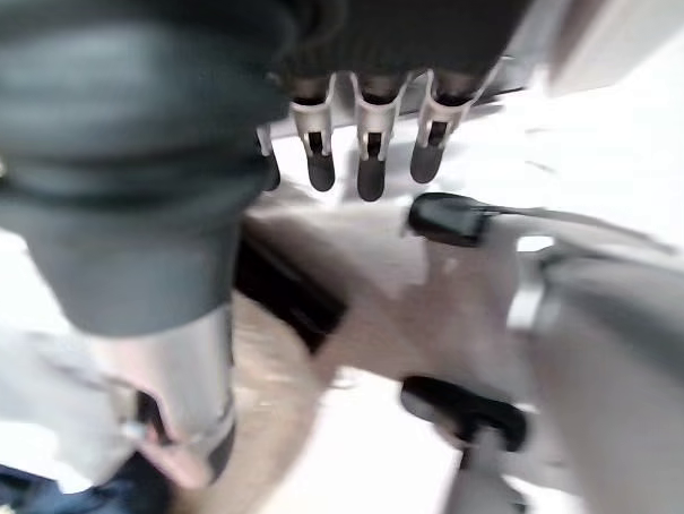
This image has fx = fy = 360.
Is it pixel (237,412) or pixel (381,151) that's closer to the camera?
Pixel (381,151).
Is it pixel (115,366) or pixel (444,280) that's closer to the camera?
Pixel (115,366).
Is it pixel (128,388) or pixel (387,413) that's closer to the camera?
Pixel (128,388).
Under 30 mm from the camera, pixel (407,7)? Answer yes or no.
No.
How far is pixel (381,151) from pixel (237,412)? Give it in millimetres. No need to be exact.
~206 mm.
How distant is pixel (128,388) from pixel (444,280)? Give it in millimetres. No need to be exact.
~574 mm.
What distance separates pixel (115,366) from pixel (387,413)? Give it in millimetres. No need to be exact.
~655 mm.
